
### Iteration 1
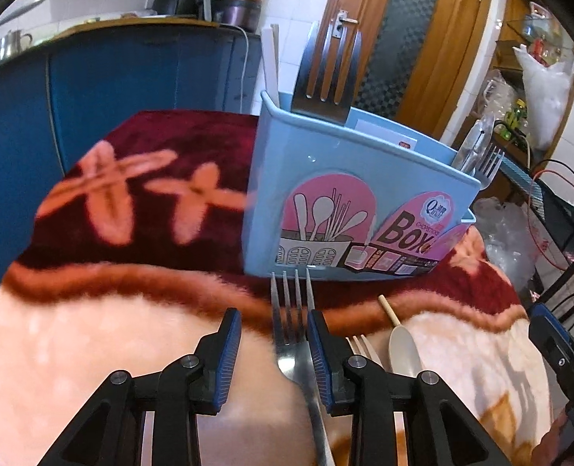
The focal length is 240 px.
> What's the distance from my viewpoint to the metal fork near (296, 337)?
about 12.9 centimeters
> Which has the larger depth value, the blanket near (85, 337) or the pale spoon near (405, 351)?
the pale spoon
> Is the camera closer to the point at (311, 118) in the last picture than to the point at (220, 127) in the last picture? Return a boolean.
true

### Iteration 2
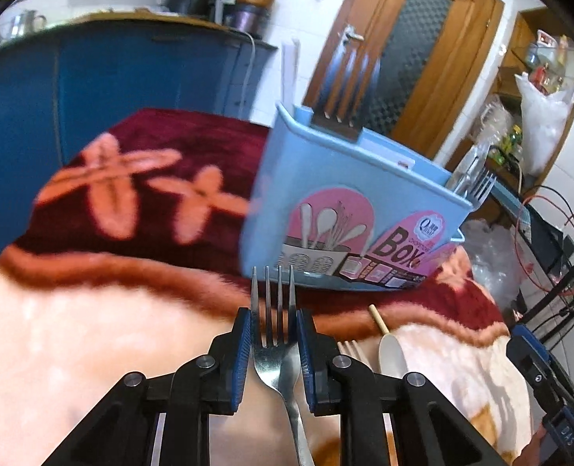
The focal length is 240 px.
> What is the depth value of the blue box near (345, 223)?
about 13.7 centimeters

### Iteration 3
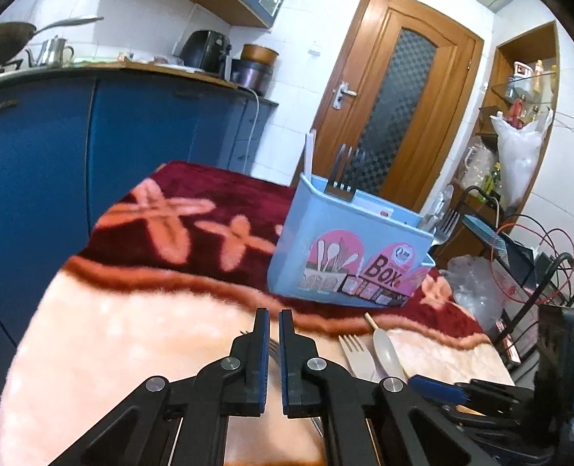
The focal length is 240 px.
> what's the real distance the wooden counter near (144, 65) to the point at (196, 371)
about 64.2 centimeters

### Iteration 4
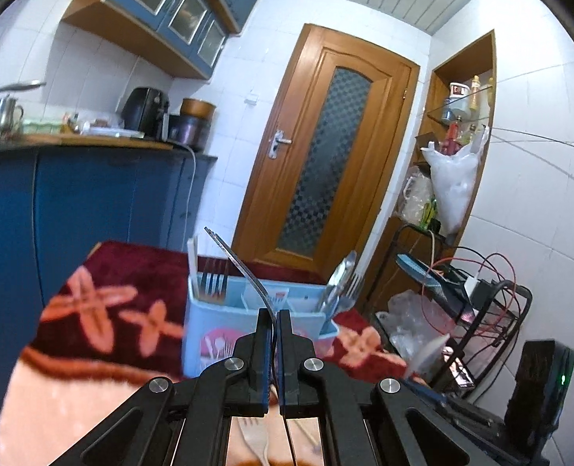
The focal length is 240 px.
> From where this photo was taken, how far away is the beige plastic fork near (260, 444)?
about 16.5 centimeters
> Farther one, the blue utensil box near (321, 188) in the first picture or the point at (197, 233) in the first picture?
the point at (197, 233) in the first picture
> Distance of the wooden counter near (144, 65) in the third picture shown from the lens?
about 41.1 centimeters
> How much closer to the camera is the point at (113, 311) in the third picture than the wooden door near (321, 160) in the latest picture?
131.3 centimeters
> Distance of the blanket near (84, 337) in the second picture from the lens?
about 8.9 centimeters
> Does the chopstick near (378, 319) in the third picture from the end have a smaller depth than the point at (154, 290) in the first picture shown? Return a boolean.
false
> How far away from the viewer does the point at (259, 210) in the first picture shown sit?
about 13.0 centimeters
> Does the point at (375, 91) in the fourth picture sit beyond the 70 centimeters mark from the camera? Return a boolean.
true
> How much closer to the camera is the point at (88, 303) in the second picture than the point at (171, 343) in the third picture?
4.0 centimeters
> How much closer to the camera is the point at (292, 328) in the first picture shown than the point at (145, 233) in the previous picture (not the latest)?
9.7 centimeters
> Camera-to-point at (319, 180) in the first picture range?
about 11.3 centimeters
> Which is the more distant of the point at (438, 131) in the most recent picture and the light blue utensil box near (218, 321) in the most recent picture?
the point at (438, 131) in the most recent picture
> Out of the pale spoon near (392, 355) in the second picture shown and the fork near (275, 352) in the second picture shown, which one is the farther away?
the pale spoon
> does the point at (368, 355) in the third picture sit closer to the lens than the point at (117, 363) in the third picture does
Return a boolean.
false
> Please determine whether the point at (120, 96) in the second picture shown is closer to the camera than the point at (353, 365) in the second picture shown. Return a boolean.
false
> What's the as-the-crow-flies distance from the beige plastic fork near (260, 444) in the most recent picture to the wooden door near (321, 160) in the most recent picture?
about 146.4 centimeters
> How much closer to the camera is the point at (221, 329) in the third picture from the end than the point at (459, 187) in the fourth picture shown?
55.0 centimeters
